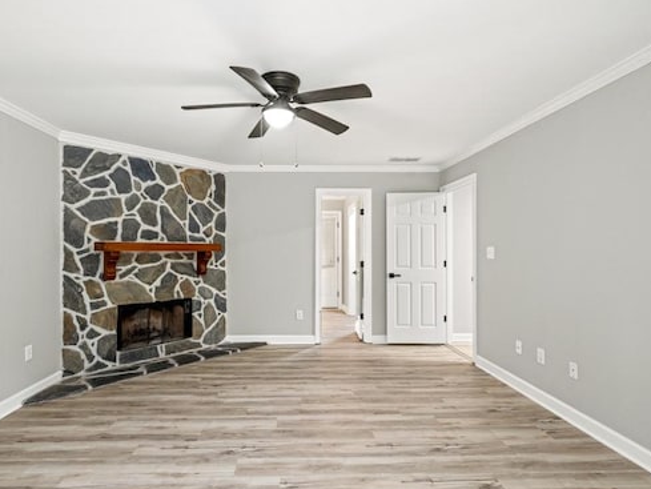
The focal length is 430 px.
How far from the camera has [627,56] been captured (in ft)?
8.81

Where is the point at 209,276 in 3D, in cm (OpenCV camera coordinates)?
(-150, 42, 540)

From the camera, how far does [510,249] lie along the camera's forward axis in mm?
4126

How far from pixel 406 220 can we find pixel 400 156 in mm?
910

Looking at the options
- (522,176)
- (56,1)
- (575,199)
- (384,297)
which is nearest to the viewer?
(56,1)

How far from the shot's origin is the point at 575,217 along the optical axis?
323 cm

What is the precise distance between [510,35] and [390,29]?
659 millimetres

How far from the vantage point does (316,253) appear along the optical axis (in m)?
5.74

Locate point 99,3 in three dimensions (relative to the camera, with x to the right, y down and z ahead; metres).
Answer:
(-1.07, -1.14, 1.98)

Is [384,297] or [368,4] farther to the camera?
[384,297]

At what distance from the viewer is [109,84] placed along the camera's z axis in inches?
116

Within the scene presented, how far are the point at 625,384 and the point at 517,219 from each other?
5.49ft

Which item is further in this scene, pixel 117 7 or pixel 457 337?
pixel 457 337

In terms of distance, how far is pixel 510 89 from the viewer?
321 centimetres

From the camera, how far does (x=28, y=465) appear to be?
235cm

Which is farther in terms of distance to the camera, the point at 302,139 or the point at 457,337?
the point at 457,337

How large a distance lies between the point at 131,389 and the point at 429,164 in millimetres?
4425

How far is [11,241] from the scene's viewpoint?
327 centimetres

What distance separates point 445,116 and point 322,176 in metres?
2.26

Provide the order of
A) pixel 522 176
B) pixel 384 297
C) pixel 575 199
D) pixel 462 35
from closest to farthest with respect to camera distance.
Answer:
1. pixel 462 35
2. pixel 575 199
3. pixel 522 176
4. pixel 384 297

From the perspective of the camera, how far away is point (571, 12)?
2.19 m

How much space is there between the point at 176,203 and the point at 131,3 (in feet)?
10.7

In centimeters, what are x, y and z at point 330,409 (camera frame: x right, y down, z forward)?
(4, 131, 335)
